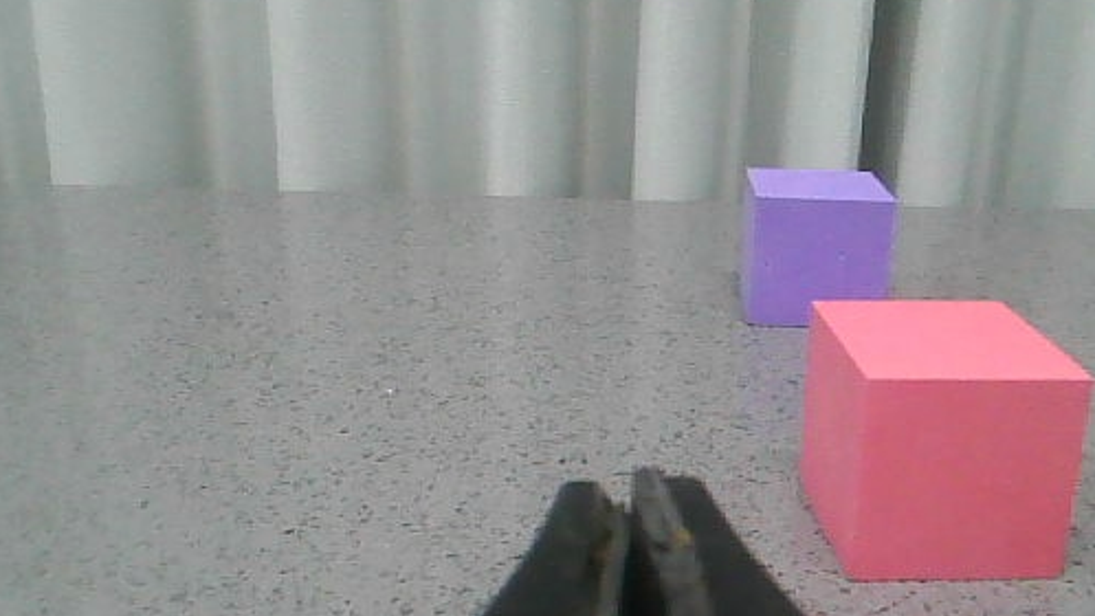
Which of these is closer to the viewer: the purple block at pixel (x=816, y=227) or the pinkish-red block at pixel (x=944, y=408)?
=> The pinkish-red block.
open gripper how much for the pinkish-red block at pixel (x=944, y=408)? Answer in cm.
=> 8 centimetres.
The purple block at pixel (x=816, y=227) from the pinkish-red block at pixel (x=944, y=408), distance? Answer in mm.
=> 198 millimetres.
